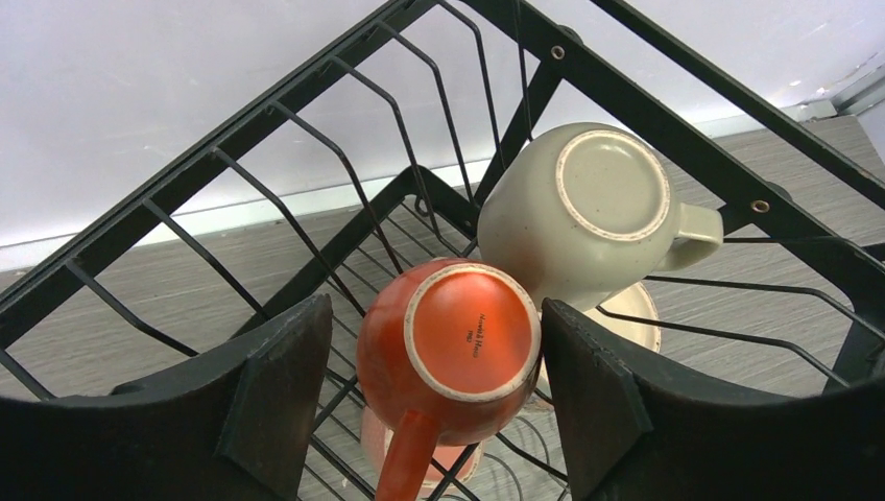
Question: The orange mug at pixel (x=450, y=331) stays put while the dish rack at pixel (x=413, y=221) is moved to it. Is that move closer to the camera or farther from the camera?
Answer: closer

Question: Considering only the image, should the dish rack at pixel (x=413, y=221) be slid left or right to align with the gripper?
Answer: right

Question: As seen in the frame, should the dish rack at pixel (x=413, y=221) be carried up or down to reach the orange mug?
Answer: down

